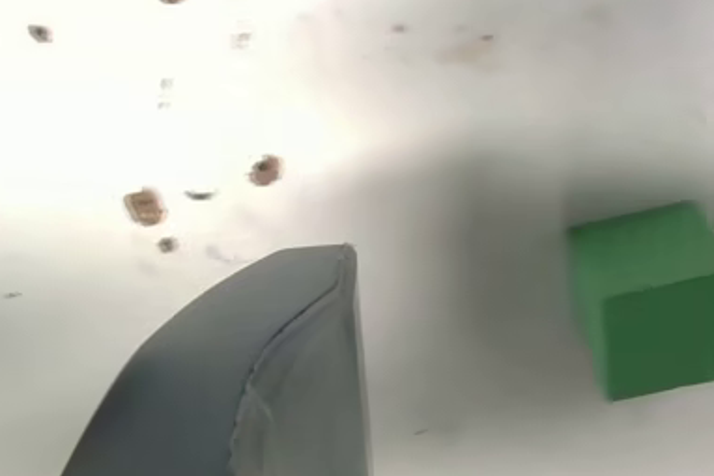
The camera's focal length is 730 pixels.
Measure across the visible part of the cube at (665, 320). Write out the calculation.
Physical span ≈ 5.4 cm
Edge pixels: (641, 211), (679, 384)
Apparent span = √((679 − 641)² + (384 − 211)²) = 177 px
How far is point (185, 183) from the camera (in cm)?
22.1
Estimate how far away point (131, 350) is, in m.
0.26
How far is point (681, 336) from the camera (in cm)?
20.9
